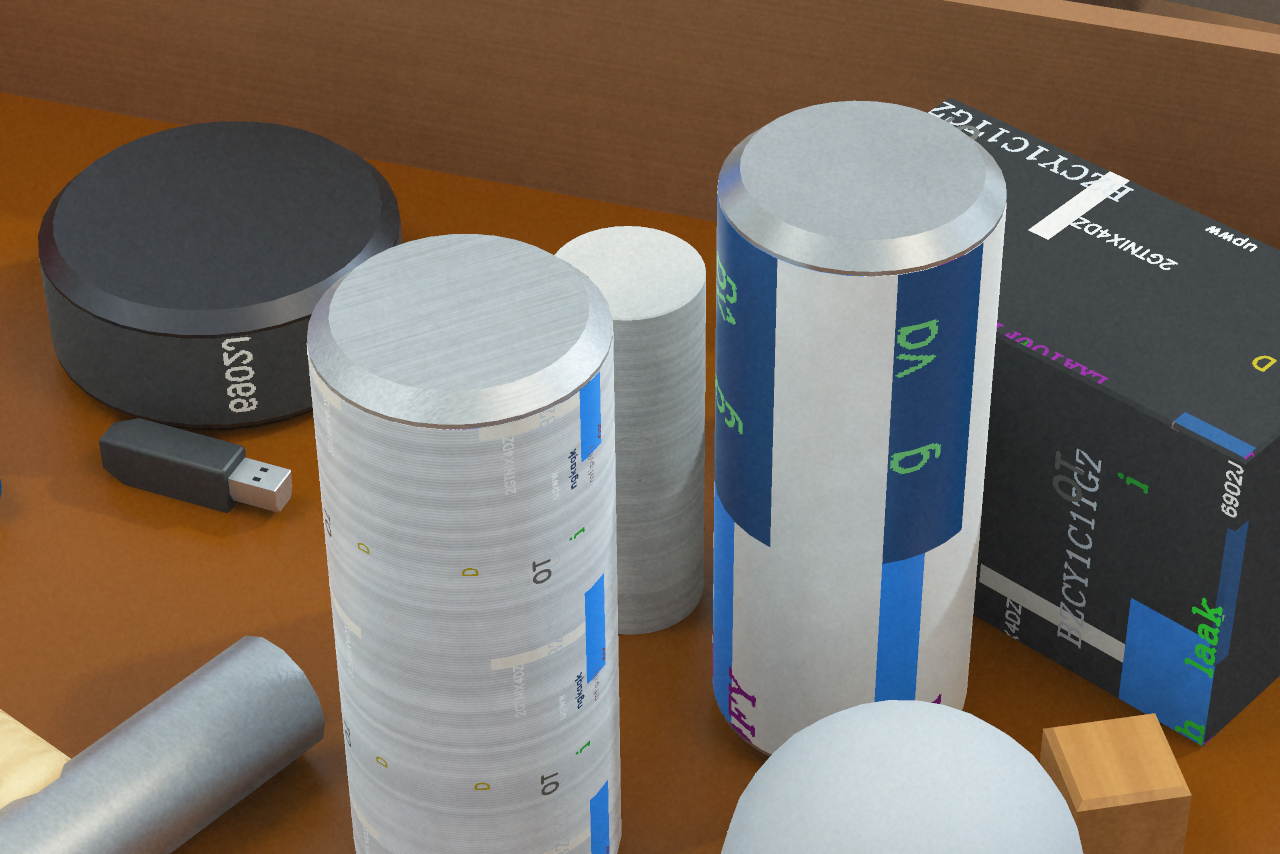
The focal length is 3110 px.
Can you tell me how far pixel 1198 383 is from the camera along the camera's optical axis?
610mm

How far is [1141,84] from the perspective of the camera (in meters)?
0.72

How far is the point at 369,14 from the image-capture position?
781mm

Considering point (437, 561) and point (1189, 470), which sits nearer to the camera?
point (437, 561)

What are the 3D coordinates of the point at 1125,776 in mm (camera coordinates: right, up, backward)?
(94, -68, -602)

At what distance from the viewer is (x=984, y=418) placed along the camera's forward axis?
593mm

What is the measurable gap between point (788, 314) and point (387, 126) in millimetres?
263

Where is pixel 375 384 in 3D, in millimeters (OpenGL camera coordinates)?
(-44, 7, -522)

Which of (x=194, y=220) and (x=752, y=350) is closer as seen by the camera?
(x=752, y=350)

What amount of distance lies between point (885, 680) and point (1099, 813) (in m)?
0.05

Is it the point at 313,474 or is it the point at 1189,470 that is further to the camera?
the point at 313,474

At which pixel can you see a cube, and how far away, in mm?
[1120,785], 600 mm

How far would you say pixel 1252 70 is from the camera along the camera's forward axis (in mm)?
711

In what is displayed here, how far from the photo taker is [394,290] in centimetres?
54.0

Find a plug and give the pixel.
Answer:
[191,467]

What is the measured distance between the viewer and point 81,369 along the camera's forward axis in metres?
0.72

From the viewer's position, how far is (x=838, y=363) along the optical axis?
56.4cm

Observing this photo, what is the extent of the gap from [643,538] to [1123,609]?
0.10 metres

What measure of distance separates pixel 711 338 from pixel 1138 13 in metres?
0.13
